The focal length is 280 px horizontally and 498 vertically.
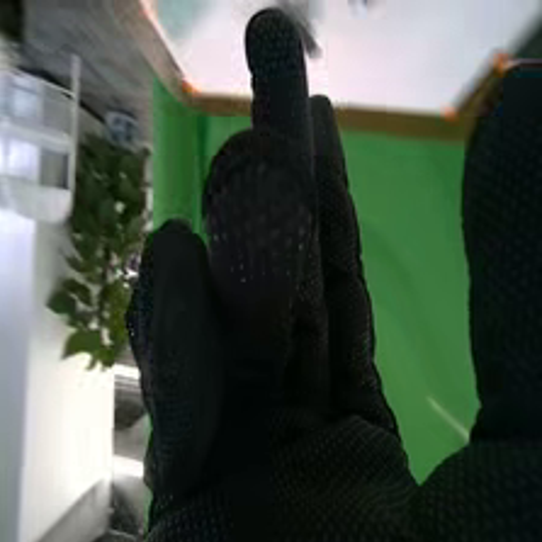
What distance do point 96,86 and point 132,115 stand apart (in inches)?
14.14

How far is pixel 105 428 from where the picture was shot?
2.815 meters

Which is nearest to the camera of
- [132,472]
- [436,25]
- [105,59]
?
[436,25]

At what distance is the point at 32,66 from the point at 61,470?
1843mm

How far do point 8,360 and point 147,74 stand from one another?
1601 mm

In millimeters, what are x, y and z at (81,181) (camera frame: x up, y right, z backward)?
(427, -1597, -2303)

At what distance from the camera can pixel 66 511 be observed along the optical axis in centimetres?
242.4

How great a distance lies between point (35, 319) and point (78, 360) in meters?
0.446

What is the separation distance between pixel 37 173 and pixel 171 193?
1.544 meters

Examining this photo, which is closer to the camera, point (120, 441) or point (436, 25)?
point (436, 25)

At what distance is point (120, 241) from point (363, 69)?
258.3 centimetres

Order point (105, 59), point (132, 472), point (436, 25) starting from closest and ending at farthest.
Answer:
point (436, 25), point (105, 59), point (132, 472)

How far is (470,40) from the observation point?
20.7 cm

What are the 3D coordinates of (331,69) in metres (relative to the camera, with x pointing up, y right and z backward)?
(0.106, 0.057, -0.255)

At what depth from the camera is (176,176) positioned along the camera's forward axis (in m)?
1.268

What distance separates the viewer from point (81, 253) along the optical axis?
2315mm

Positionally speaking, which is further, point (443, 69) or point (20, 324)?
point (20, 324)

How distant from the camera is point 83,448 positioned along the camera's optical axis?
8.391ft

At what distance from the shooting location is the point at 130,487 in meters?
2.961

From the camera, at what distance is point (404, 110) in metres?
0.297

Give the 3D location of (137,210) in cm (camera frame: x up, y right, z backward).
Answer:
(31.0, -121.1, -248.4)

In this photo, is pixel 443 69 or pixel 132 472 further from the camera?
pixel 132 472

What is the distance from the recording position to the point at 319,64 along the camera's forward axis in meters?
0.253
